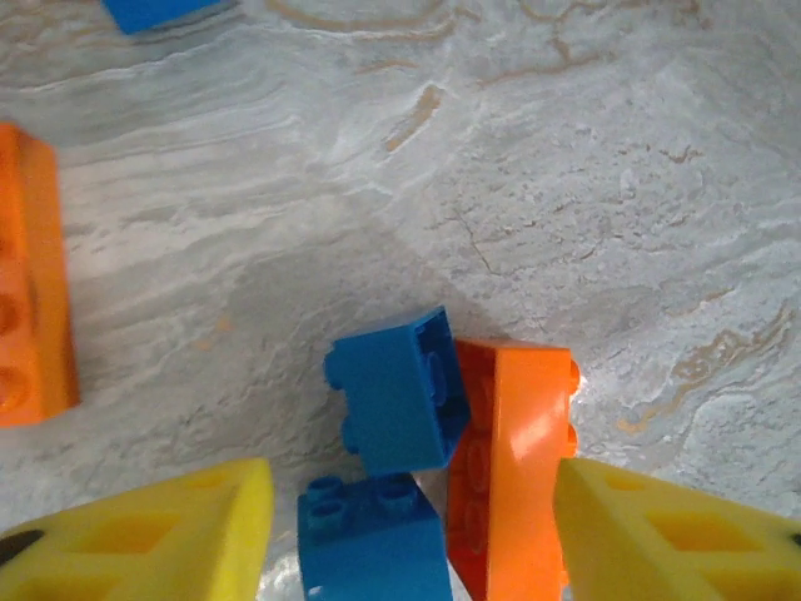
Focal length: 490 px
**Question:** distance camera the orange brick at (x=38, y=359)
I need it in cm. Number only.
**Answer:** 10

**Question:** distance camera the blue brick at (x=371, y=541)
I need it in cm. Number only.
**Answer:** 11

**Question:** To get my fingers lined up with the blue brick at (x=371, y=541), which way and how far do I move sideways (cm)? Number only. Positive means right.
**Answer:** -1

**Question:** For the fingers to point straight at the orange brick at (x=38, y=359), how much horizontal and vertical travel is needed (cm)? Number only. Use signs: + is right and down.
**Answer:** (-8, -2)

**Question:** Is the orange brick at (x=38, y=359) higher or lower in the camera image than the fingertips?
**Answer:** higher

